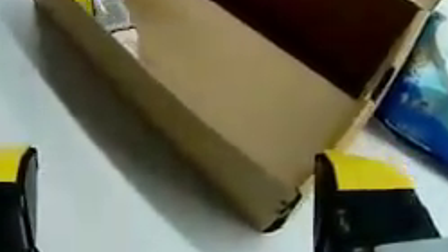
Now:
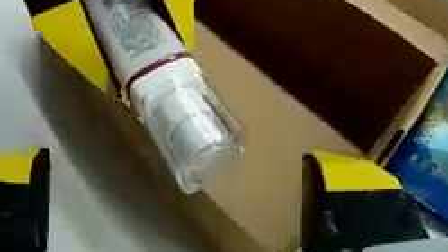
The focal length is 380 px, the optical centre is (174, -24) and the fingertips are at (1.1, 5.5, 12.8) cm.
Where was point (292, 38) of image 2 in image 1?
out of view
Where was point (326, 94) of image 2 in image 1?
[314, 44]
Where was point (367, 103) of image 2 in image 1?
[355, 48]
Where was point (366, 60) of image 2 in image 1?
[352, 7]
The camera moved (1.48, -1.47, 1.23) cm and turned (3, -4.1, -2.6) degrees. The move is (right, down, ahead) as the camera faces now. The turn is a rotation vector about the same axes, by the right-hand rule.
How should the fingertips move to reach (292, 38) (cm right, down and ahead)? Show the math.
Match in image 1: out of view, so can't triangulate
Depth by eye: about 28.1 cm
Right of the camera: about 9.1 cm
Down from the camera: about 4.8 cm
From the fingertips = (right, down, depth) - fingertips = (9.1, 4.8, 28.1) - (1.1, 5.5, 12.8) = (8.0, -0.7, 15.3) cm
Between the fingers? no
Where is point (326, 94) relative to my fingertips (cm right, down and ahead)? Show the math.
Match in image 1: (314, 44)
Lens distortion: too large to triangulate
Depth by eye: about 26.2 cm
Right of the camera: about 11.5 cm
Down from the camera: about 9.0 cm
From the fingertips = (right, down, depth) - fingertips = (11.5, 9.0, 26.2) - (1.1, 5.5, 12.8) = (10.4, 3.5, 13.4) cm
Between the fingers? no
